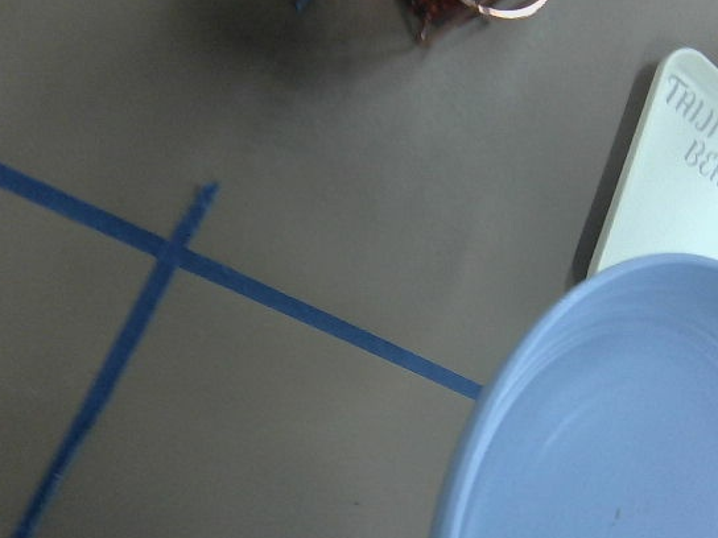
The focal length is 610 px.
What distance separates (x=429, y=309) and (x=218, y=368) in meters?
0.125

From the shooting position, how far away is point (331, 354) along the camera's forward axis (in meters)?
0.331

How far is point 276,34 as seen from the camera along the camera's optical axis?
0.326m

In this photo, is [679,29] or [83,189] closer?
[83,189]

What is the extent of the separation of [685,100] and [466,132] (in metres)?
0.196

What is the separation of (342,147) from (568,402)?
7.82 inches

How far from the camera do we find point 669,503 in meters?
0.200

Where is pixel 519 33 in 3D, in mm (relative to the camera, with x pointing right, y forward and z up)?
(102, 392, 150)

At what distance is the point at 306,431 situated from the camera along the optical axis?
0.323m

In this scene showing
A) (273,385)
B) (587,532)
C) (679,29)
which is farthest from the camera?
(679,29)

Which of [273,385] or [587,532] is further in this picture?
[273,385]

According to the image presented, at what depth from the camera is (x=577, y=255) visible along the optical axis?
1.327 ft

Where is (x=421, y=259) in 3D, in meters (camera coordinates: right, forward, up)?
(0.037, 0.356, 0.006)

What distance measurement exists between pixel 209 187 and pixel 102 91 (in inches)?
2.50

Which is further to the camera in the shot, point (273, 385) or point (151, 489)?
point (273, 385)

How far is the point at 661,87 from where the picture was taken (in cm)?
43.4

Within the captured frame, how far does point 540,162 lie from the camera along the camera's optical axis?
39.5cm

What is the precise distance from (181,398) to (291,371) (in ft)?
0.183

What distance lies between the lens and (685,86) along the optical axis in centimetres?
44.9

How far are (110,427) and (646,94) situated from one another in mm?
407

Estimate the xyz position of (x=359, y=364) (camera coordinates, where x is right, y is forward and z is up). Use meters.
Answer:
(0.000, 0.337, -0.053)

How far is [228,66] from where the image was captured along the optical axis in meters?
0.315

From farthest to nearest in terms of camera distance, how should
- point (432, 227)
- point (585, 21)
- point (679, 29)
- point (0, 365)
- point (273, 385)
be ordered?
point (679, 29) → point (585, 21) → point (432, 227) → point (273, 385) → point (0, 365)
